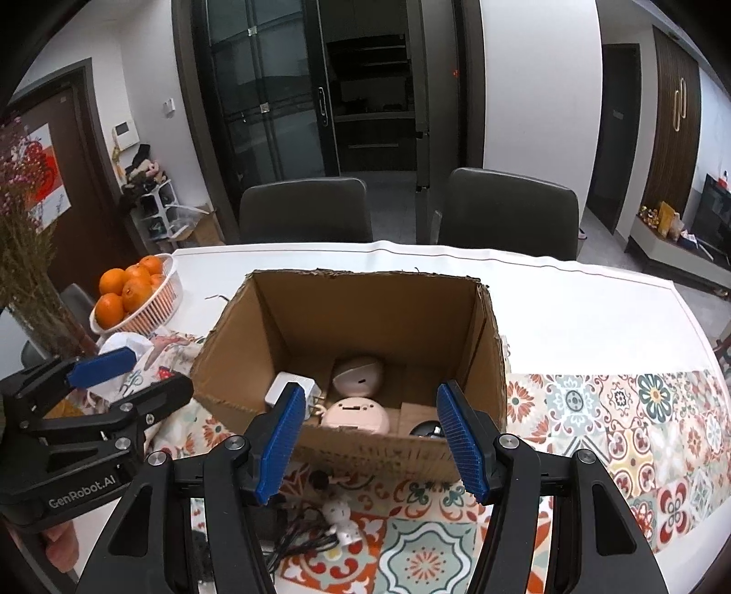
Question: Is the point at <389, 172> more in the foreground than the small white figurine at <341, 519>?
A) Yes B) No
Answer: B) No

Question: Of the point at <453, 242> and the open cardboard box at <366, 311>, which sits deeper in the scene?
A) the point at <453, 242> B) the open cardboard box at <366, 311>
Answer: A) the point at <453, 242>

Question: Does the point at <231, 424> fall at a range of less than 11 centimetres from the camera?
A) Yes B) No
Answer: B) No

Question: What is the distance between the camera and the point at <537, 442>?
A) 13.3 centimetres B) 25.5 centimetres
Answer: B) 25.5 centimetres

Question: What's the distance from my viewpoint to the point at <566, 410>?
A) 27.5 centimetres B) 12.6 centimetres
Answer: A) 27.5 centimetres

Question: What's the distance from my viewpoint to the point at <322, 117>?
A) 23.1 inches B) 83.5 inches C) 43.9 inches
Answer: C) 43.9 inches

